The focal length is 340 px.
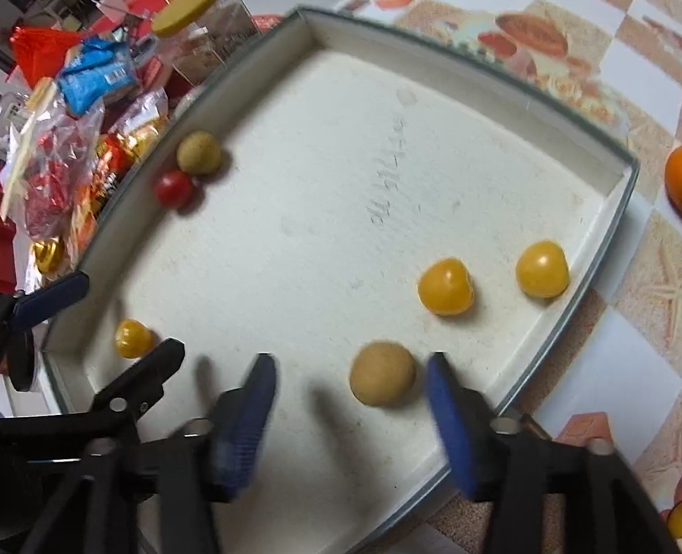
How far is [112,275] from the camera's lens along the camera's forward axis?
0.621 ft

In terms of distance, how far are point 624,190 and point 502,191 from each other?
58 millimetres

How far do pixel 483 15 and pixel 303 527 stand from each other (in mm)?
326

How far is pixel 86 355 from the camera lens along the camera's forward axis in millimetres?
192

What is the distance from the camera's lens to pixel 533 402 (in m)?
0.121

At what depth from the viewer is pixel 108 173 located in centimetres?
36.3

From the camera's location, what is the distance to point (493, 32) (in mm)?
165

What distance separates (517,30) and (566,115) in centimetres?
10.9

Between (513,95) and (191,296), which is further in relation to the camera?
(191,296)

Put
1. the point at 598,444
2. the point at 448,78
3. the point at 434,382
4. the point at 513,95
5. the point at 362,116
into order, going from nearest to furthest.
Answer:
1. the point at 598,444
2. the point at 434,382
3. the point at 513,95
4. the point at 448,78
5. the point at 362,116

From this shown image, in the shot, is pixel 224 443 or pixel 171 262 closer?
pixel 224 443

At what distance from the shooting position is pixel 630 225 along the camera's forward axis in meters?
0.122

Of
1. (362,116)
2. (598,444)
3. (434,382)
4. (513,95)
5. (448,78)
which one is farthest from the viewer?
(362,116)

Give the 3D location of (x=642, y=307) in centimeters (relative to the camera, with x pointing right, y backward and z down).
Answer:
(14.1, -11.3, 1.4)

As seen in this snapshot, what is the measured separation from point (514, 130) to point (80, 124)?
58.1 centimetres

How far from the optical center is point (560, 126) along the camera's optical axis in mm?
118

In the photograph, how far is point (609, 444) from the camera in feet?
0.197

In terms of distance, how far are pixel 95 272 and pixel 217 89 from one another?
0.137m

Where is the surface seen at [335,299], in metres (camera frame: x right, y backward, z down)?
(-0.003, -0.150, 0.010)

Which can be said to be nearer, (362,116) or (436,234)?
(436,234)

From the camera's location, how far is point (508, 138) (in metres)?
0.145

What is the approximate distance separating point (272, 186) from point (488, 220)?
0.109 meters

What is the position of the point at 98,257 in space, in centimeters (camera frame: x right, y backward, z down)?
(-15.2, -17.4, -1.2)
